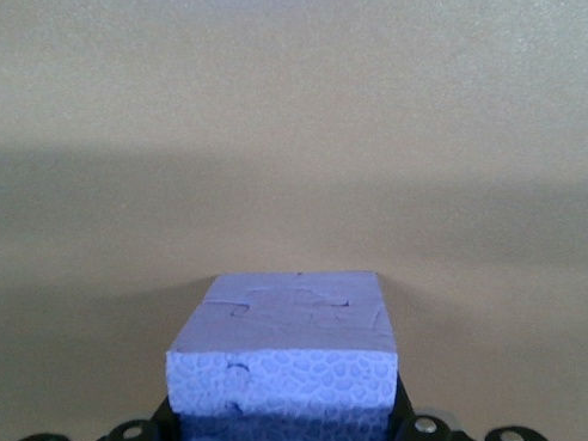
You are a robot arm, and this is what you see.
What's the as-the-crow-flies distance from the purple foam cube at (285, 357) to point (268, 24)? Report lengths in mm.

My estimate is 107 millimeters.

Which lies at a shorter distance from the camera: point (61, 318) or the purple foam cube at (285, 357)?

The purple foam cube at (285, 357) is nearer the lens.

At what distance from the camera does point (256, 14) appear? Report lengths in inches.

I'd say 6.0 inches.

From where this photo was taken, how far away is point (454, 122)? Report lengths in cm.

Around 15.9 centimeters.

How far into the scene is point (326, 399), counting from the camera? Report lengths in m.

It's 0.123 meters away.

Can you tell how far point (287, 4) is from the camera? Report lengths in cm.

15.2 centimeters from the camera.

